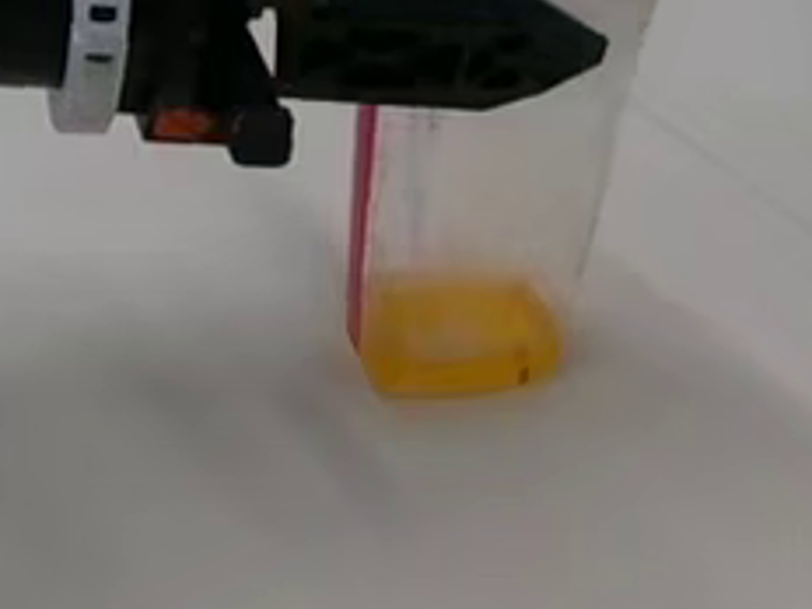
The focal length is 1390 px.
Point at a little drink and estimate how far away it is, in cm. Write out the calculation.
Position in the image: (449, 334)
Opposite edges: (362, 336), (561, 336)
Span in pixels = 561 − 362 = 199 px
True span ≈ 5.2 cm
Depth = focal length × true span / span in pixels = 1390 × 5.2 / 199 = 36.3 cm
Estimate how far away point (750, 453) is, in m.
0.34
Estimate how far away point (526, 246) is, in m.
0.34
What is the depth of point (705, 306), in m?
0.39
